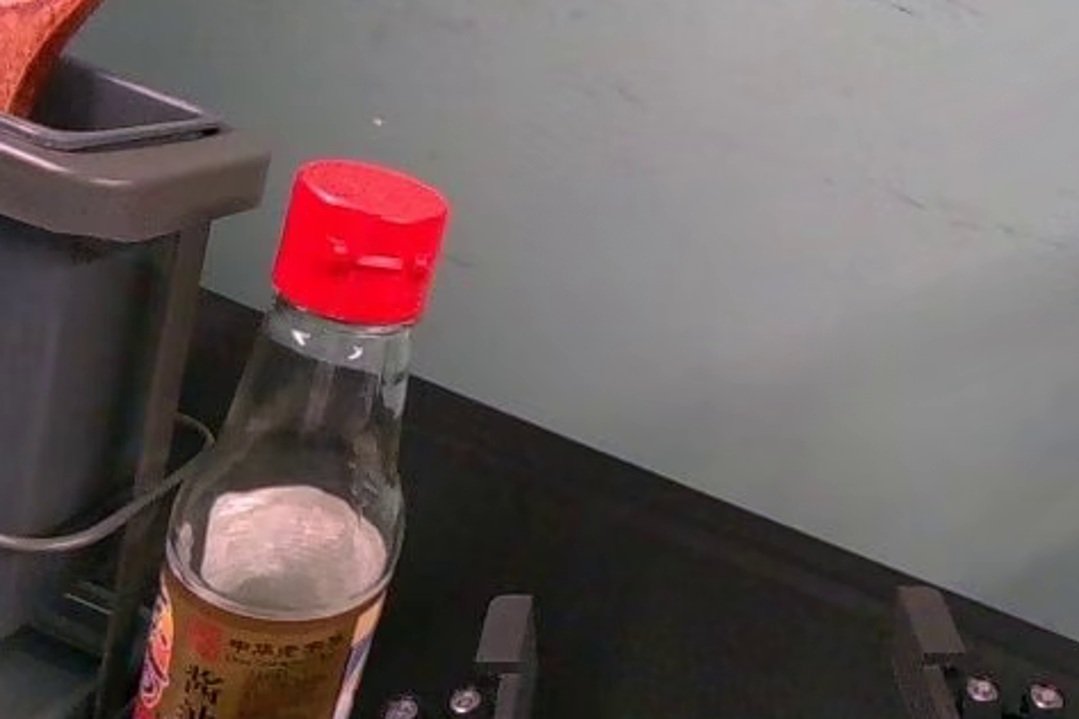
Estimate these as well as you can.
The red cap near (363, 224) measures 28 mm across.
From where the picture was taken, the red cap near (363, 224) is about 160 mm away.
